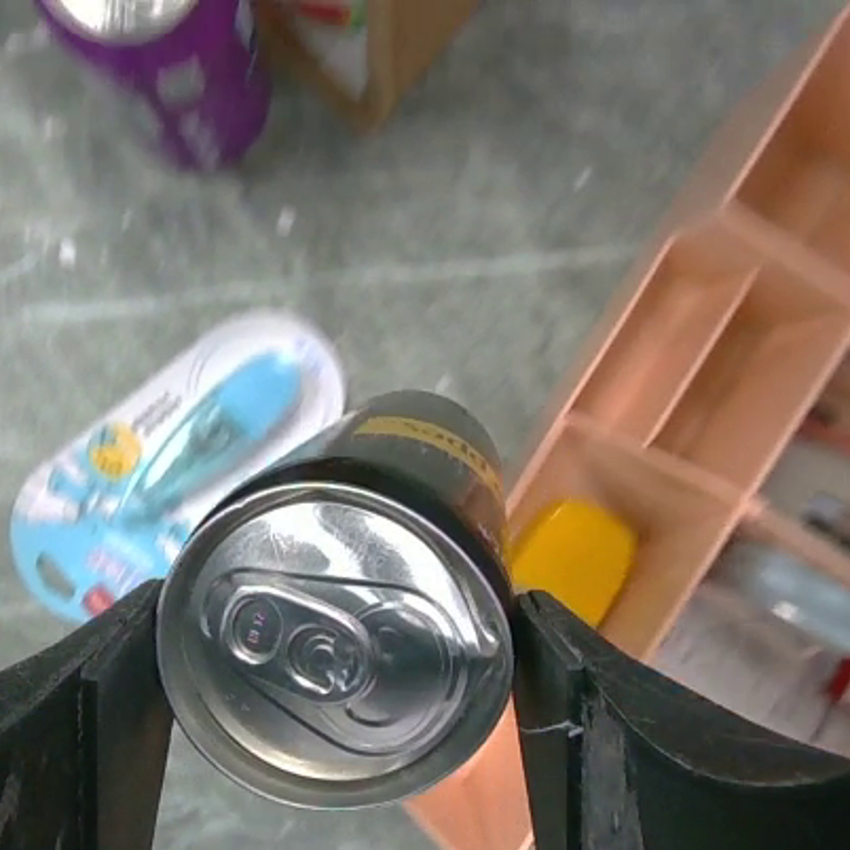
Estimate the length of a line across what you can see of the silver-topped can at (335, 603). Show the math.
True span ≈ 5.2 cm
Opposite edges: (160, 619), (509, 588)
Apparent span = √((509 - 160)² + (619 - 588)²) = 350 px
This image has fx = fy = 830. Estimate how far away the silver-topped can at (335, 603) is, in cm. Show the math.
Depth = focal length × true span / apparent span = 830 × 5.2 / 350 = 12.3 cm
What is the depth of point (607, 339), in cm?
32.7
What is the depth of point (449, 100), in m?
0.357
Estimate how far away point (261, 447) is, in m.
0.354
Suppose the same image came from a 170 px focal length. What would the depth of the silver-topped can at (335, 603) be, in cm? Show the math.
Depth = focal length × true span / apparent span = 170 × 5.2 / 350 = 2.5 cm
